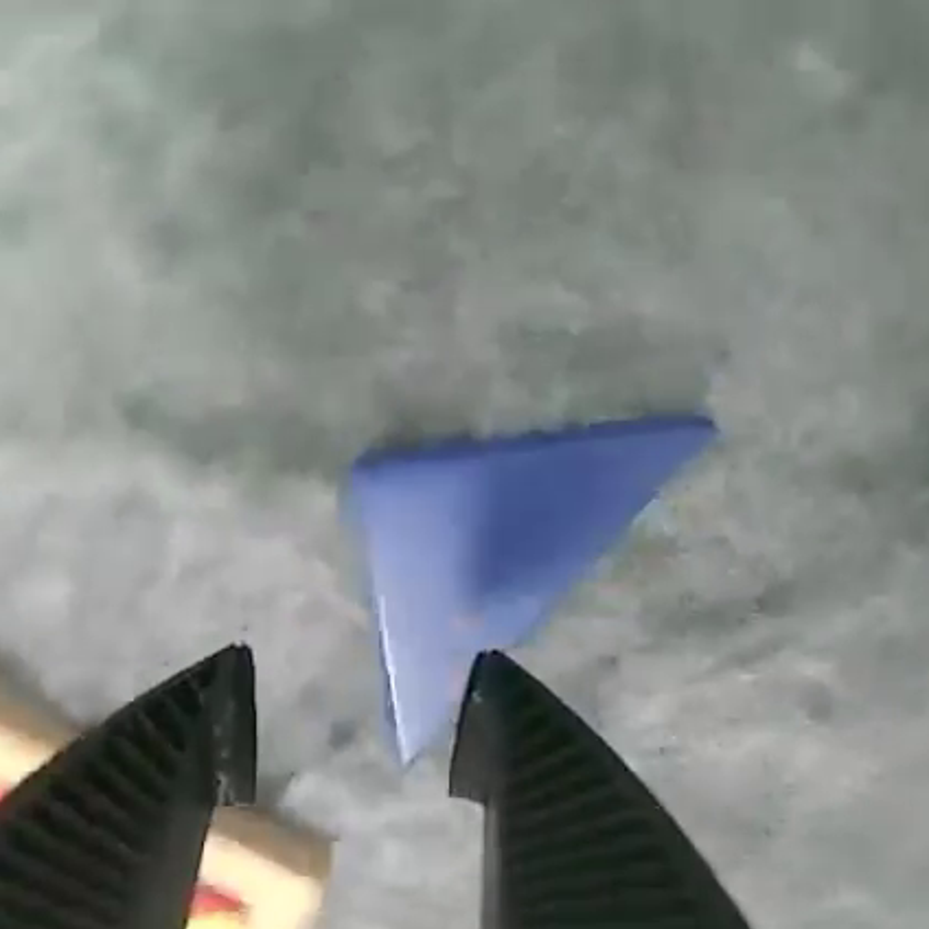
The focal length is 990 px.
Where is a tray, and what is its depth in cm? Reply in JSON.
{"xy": [277, 842], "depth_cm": 16.3}
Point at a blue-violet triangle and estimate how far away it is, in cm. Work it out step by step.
Position in the image: (507, 529)
Edges: (404, 448), (561, 594)
Size in pixels = sqrt((561 - 404)**2 + (594 - 448)**2) = 214 px
True size ~ 3.1 cm
Distance = focal length * true size / size in pixels = 990 * 3.1 / 214 = 14.3 cm
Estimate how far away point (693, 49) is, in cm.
12.0
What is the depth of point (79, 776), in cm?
10.2
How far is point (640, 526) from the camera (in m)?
0.139
